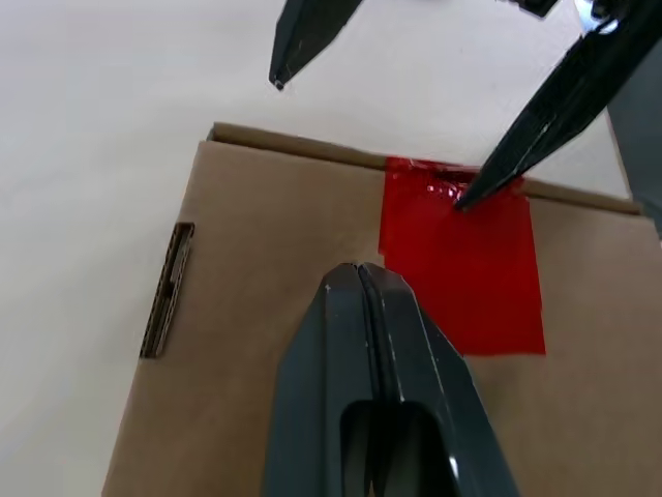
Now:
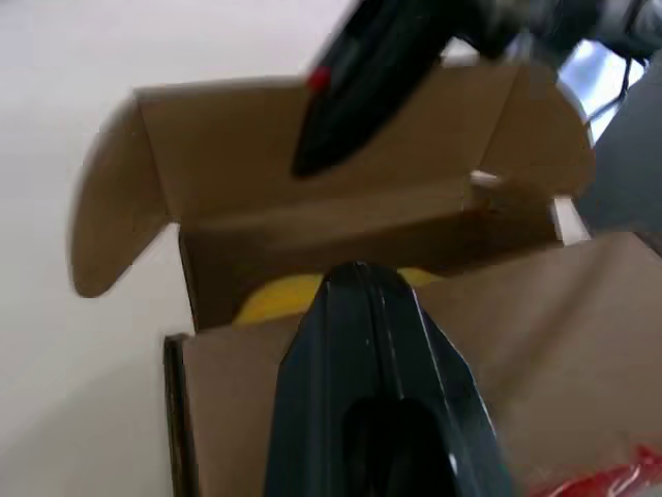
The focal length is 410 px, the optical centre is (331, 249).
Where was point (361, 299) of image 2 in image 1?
on the gripper
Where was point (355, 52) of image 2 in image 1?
out of view
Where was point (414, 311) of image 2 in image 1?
on the gripper
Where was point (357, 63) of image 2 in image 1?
out of view
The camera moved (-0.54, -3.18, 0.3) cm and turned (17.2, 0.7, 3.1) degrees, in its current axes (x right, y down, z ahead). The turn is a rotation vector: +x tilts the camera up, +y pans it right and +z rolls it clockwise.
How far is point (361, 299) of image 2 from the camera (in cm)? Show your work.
Match in image 1: it moves with the camera, so can't triangulate
Estimated depth: about 7.1 cm
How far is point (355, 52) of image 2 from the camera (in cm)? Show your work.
Match in image 1: out of view, so can't triangulate
Estimated depth: about 13.4 cm
